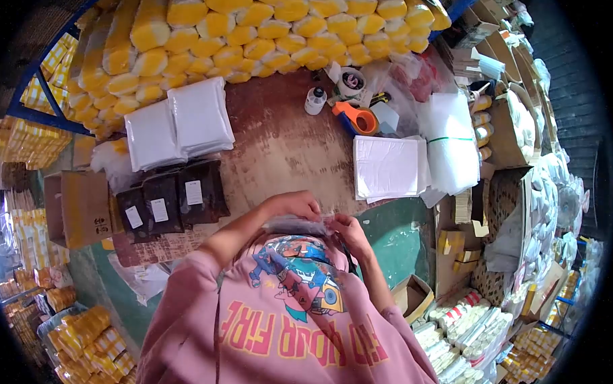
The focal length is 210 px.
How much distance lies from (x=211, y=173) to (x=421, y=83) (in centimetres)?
84.6

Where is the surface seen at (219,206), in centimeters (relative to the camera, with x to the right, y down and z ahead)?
(-26.7, 4.5, 59.9)

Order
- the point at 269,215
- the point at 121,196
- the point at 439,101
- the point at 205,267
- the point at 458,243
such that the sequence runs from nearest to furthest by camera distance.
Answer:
the point at 205,267 < the point at 269,215 < the point at 121,196 < the point at 439,101 < the point at 458,243

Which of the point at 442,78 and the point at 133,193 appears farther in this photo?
the point at 442,78

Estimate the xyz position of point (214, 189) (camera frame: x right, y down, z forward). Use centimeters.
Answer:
(-27.8, -0.8, 58.9)

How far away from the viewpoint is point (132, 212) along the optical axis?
1.632 ft

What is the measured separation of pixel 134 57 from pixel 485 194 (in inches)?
80.86

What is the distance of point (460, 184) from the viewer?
2.063 ft

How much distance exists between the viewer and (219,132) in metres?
0.551

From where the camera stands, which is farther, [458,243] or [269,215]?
[458,243]

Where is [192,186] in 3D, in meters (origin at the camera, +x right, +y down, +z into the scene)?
(-0.333, -0.015, 0.546)

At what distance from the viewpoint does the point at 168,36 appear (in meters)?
0.279

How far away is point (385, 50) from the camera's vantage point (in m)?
0.558

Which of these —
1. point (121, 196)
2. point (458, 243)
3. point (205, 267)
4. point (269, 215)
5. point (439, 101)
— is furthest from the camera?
point (458, 243)

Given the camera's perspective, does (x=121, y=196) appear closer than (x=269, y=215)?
No

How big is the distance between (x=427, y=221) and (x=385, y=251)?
0.420m

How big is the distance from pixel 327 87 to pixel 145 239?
83.3 cm

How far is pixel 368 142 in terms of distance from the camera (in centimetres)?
65.1

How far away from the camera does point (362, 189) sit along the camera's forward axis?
2.130 ft

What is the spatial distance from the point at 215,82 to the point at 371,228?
4.387 feet

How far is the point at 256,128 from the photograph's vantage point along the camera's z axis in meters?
0.662

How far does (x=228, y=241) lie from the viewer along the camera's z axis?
1.136 ft

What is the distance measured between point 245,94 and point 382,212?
1.202 metres
